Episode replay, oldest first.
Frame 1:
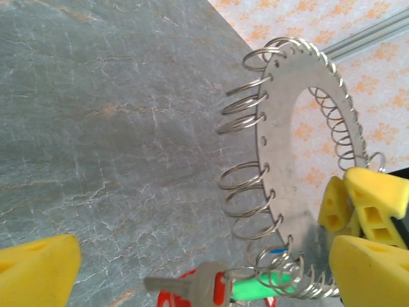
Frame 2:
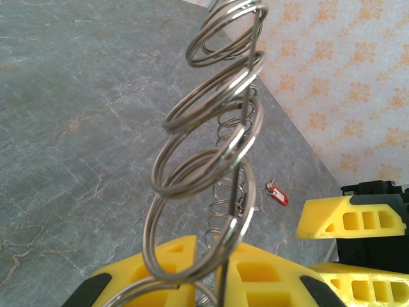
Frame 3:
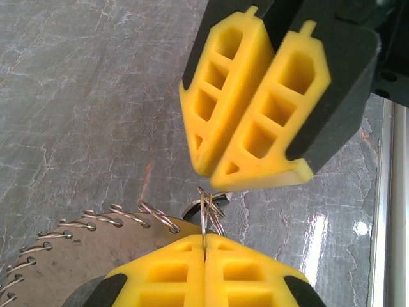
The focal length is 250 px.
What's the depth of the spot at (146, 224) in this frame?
Approximately 10.0 centimetres.

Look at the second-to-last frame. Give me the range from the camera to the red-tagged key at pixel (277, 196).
Approximately 45.8 centimetres.

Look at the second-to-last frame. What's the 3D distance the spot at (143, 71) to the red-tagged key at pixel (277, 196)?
Approximately 32.3 centimetres.

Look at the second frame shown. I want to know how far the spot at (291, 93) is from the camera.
Approximately 73.5 centimetres.

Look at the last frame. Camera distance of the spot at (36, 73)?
Approximately 26.8 centimetres.

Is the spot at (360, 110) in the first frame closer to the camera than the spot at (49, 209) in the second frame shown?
No.

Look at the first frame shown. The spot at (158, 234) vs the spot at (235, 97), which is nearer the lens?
The spot at (158, 234).

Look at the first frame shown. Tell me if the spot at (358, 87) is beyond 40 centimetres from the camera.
Yes.

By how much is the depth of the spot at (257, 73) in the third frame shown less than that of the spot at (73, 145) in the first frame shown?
11.7 centimetres.

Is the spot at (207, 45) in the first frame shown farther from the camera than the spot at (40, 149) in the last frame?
Yes.

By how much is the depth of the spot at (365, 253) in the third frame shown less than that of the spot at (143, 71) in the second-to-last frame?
23.9 centimetres.

